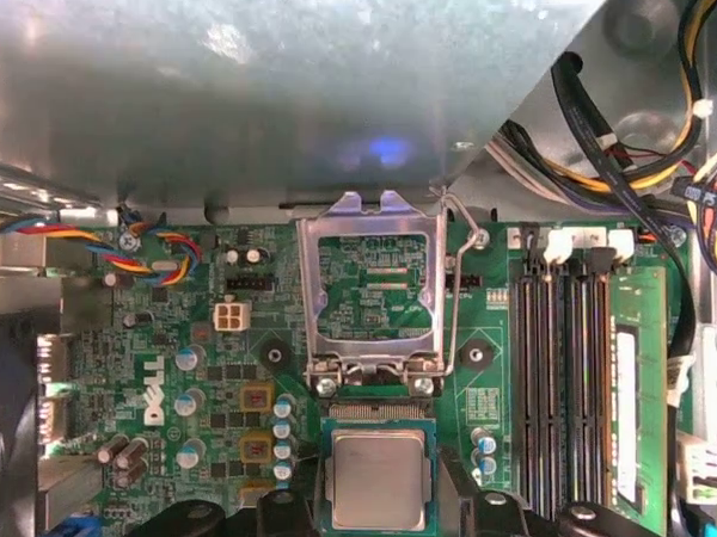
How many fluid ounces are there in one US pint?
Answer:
There are 16 US fluid ounces in one US pint.
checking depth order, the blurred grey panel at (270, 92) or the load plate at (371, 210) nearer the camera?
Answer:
the blurred grey panel
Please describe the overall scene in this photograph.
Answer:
The photograph shows the inside of a computer case, with a green circuit board populated by numerous electronic components. A hinged metal frame is raised near the centre, and a processor is visible below it. A large metal panel covers much of the upper area, and bundles of coloured cables run along the upper right.
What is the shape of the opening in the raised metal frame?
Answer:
The opening is roughly rectangular.
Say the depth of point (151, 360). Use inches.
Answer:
7.0 inches
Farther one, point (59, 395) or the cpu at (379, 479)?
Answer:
point (59, 395)
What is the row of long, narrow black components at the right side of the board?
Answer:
Memory module slots
